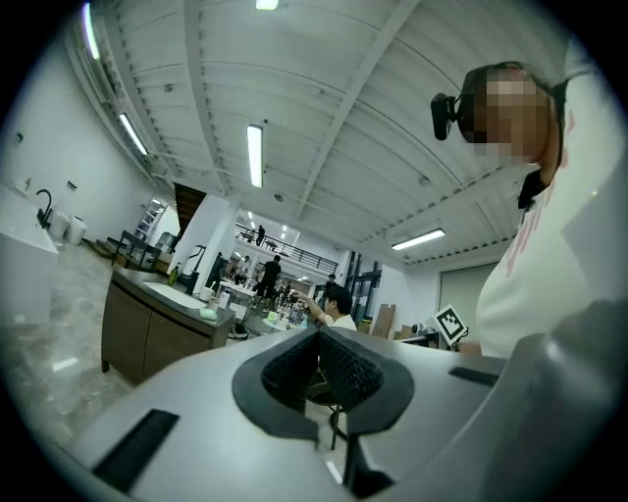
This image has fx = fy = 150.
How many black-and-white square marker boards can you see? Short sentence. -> There is one black-and-white square marker board.
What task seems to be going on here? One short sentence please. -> Someone wearing a head-mounted device seems to be using or holding the gripper, but no specific task is clear.
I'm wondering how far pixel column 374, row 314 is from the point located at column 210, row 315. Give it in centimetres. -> 513 centimeters.
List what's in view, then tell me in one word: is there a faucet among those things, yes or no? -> Yes
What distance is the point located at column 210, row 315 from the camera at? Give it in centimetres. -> 66 centimeters.
